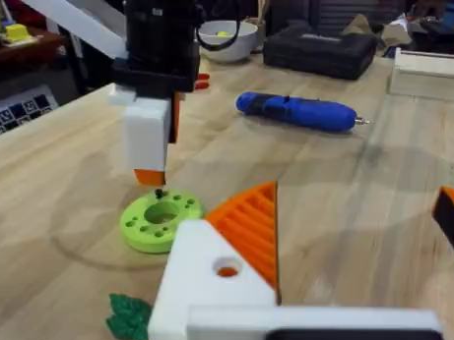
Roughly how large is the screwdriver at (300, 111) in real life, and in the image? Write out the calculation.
True size: about 22.9 cm
Edge pixels: (235, 102), (367, 122)
Size in the image = sqrt((367 - 235)^2 + (122 - 102)^2) = 134 px
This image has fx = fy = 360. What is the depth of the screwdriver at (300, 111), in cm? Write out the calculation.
Depth = focal length * true size / size in the image = 360 * 22.9 / 134 = 61.5 cm
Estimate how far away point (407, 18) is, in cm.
163.3
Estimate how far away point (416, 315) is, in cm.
10.4
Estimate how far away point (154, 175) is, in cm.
36.5
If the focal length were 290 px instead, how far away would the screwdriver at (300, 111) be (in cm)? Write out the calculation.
Depth = focal length * true size / size in the image = 290 * 22.9 / 134 = 49.6 cm
